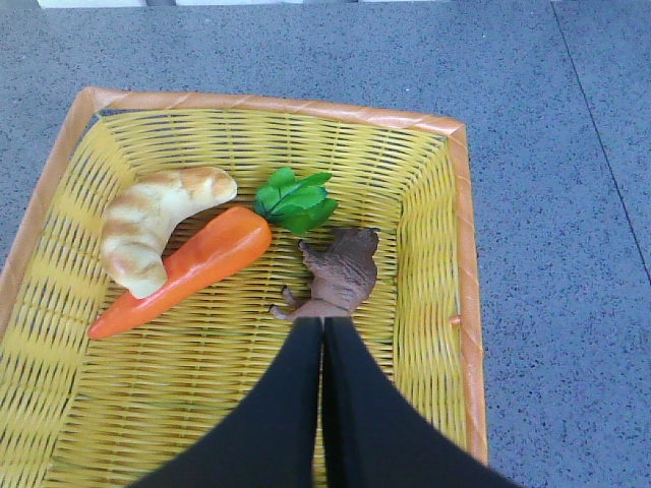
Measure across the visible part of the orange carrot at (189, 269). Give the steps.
Real size ≈ 14.4 cm
Edges: (89, 336), (265, 219)
Apparent size = sqrt((265 - 89)^2 + (336 - 219)^2) = 211 px
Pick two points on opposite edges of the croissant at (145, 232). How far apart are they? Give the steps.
Real size ≈ 10.2 cm
Edges: (110, 276), (199, 167)
Apparent size = sqrt((199 - 110)^2 + (276 - 167)^2) = 141 px
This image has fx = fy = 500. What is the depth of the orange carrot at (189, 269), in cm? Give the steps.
Distance = focal length * real size / apparent size = 500 * 14.4 / 211 = 34.1 cm
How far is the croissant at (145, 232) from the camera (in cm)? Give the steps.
Distance = focal length * real size / apparent size = 500 * 10.2 / 141 = 36.2 cm
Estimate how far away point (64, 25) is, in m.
0.472
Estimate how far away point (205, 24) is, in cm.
48.4
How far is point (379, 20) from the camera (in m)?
0.497
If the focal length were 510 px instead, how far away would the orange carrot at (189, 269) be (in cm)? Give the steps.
Distance = focal length * real size / apparent size = 510 * 14.4 / 211 = 34.8 cm
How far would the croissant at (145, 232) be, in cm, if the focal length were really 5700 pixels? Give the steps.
Distance = focal length * real size / apparent size = 5700 * 10.2 / 141 = 412.3 cm
